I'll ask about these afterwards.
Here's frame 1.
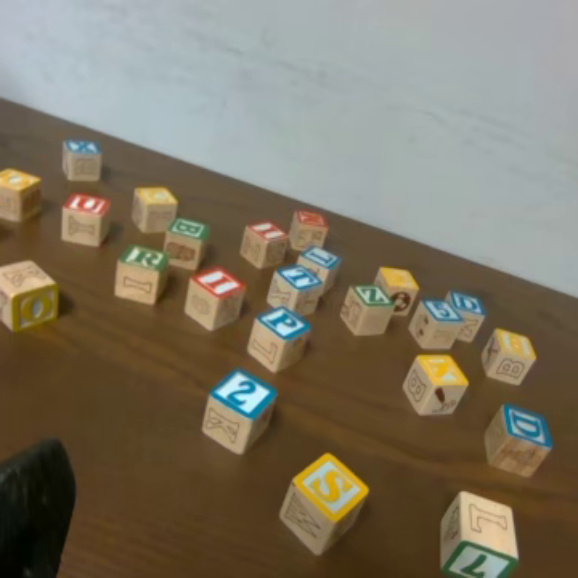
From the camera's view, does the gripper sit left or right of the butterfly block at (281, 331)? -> Right.
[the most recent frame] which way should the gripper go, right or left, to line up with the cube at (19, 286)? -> Left.
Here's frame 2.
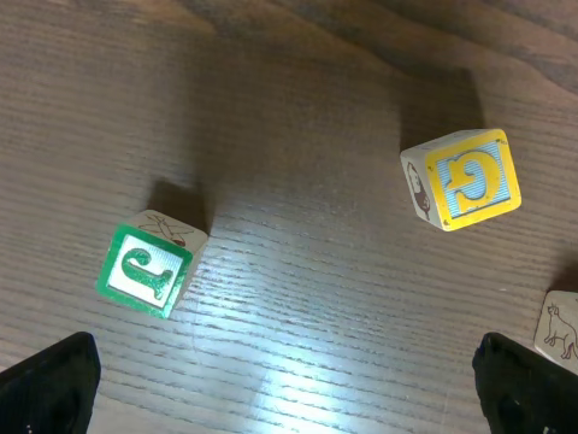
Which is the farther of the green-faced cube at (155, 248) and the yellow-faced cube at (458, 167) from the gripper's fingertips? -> The yellow-faced cube.
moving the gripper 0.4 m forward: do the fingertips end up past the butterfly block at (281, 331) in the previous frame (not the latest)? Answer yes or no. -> Yes.
